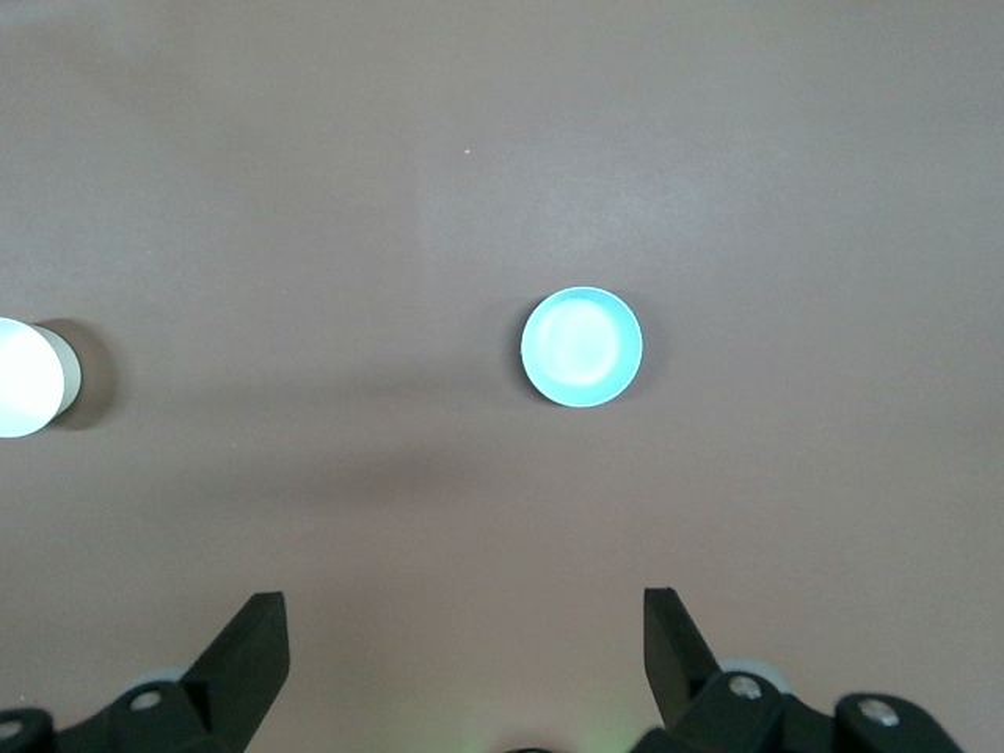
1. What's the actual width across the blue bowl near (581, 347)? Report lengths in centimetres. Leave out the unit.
12.3
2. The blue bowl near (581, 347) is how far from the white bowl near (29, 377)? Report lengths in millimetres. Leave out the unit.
567
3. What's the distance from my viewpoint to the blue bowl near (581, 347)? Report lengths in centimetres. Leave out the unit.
62.7
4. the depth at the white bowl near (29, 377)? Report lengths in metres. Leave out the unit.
0.616
